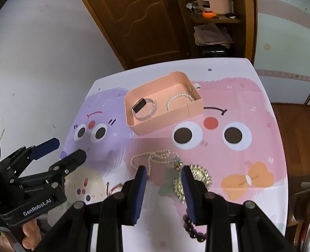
Question: Need depth of the pink tray at <166, 118> from the camera.
(A) 12 cm
(B) 30 cm
(C) 19 cm
(D) 48 cm
Answer: (B) 30 cm

Question: What depth would a depth sensor at the camera report for the gold brooch at <200, 177>?
(A) 23 cm
(B) 48 cm
Answer: (A) 23 cm

Question: How far is the watch at <145, 108> from me, looking through this camera?
(A) 38 cm
(B) 17 cm
Answer: (A) 38 cm

Question: Ranking the spot at pixel <191, 246> and the spot at pixel <136, 232> by distance from the camera, which comes out farther?
(A) the spot at pixel <191, 246>
(B) the spot at pixel <136, 232>
Answer: (B) the spot at pixel <136, 232>

Question: the depth at the spot at pixel <174, 87>?
(A) 58 cm
(B) 38 cm
Answer: (B) 38 cm

